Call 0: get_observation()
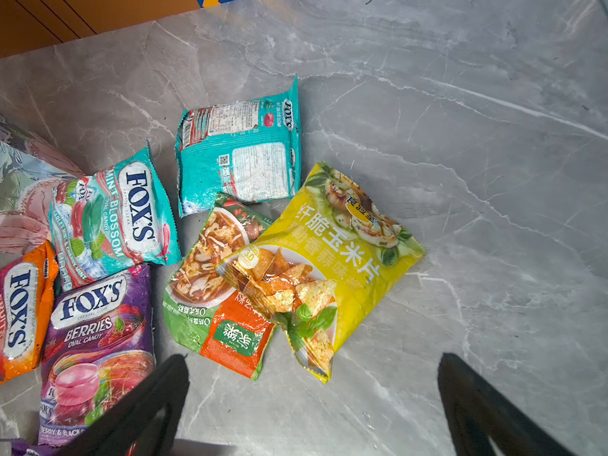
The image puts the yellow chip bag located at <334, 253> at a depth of 209 mm.
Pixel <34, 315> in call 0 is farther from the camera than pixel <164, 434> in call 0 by 199 mm.
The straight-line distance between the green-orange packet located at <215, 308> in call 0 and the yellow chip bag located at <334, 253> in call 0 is 130 mm.
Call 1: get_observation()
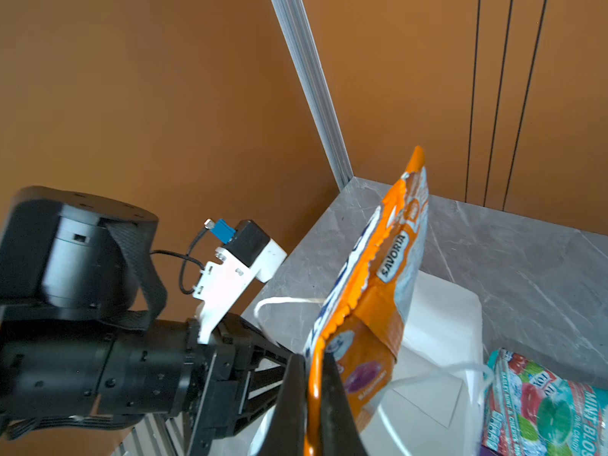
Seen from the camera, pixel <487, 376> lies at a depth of 365 mm.
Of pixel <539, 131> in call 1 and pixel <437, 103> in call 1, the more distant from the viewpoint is pixel <437, 103> in call 1.
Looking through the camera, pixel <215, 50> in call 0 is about 375 mm away.
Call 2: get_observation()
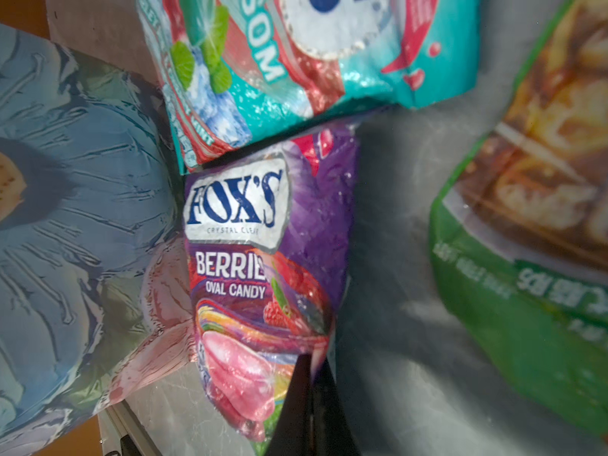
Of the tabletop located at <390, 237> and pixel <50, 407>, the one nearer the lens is the tabletop located at <390, 237>.
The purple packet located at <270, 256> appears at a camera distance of 100 mm.
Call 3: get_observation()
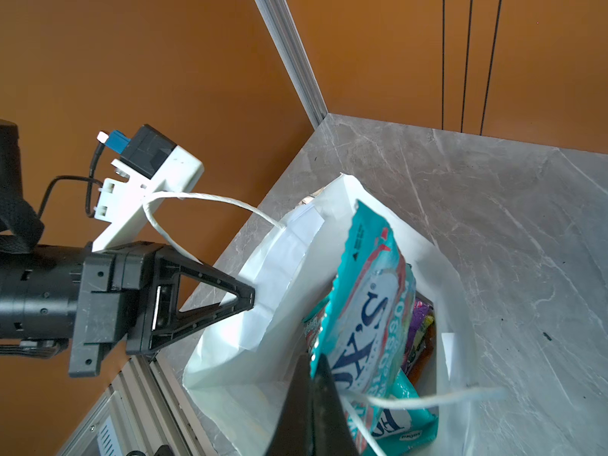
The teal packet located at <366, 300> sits 100 mm from the camera.
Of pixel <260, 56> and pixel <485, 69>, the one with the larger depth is pixel <260, 56>.
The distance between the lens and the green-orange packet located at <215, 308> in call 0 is 253 mm.
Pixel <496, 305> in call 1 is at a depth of 439 mm.
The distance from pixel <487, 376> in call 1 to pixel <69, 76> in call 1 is 706 mm.
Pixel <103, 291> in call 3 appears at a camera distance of 152 mm.
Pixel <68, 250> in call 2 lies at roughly 124 mm from the camera.
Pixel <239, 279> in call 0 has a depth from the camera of 227 mm.
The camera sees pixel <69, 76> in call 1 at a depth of 357 mm.
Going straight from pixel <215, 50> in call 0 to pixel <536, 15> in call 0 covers 404 mm.
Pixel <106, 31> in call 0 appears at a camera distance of 449 mm.
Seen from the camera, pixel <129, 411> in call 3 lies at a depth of 534 mm.
